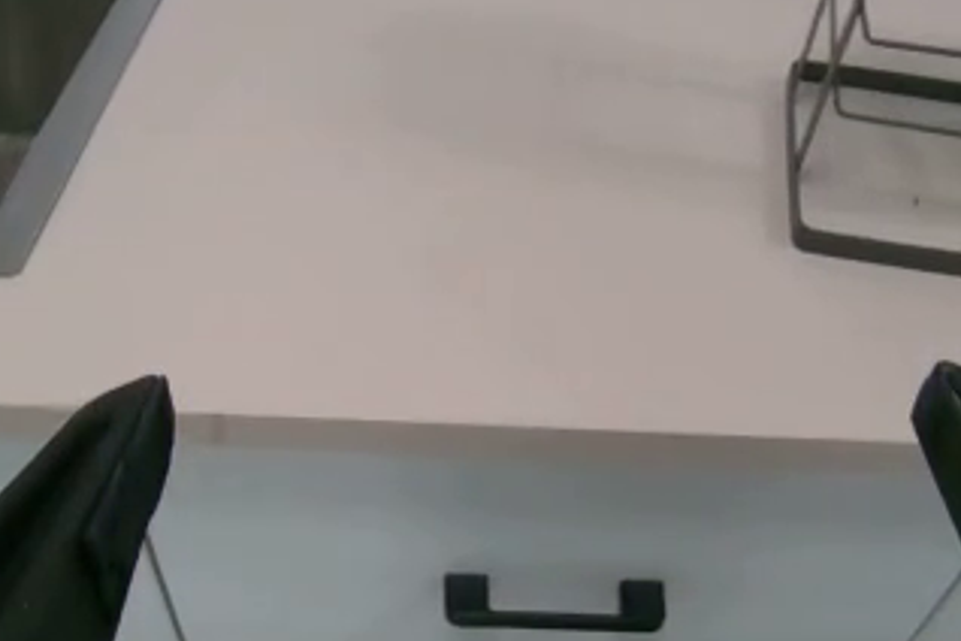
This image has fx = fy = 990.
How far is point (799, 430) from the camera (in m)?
0.353
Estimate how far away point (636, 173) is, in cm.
45.6
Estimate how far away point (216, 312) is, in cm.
38.0
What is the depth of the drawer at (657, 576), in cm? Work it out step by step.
Real span ≈ 35.1 cm
Edges: (163, 563), (945, 584)
Apparent span = √((945 − 163)² + (584 − 563)²) = 782 px
Distance from the camera = focal length × real span / apparent span = 990 × 35.1 / 782 = 44.4 cm
